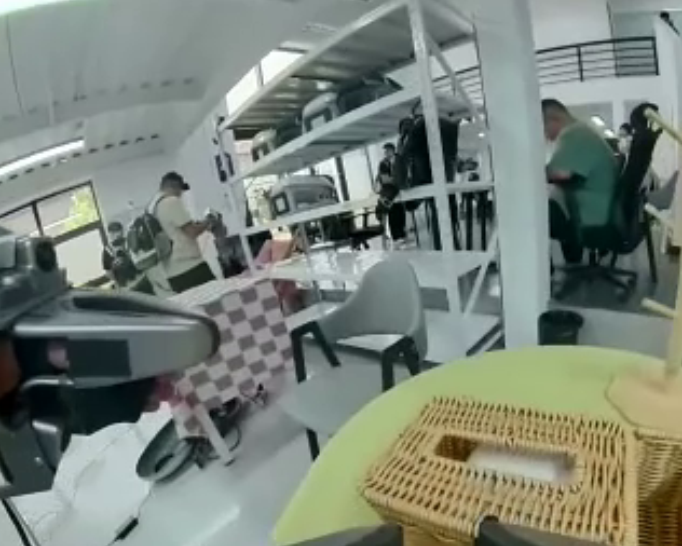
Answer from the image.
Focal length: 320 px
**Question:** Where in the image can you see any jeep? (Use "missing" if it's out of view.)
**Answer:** missing

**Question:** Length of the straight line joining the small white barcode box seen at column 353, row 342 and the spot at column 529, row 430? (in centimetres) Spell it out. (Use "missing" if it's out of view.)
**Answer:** missing

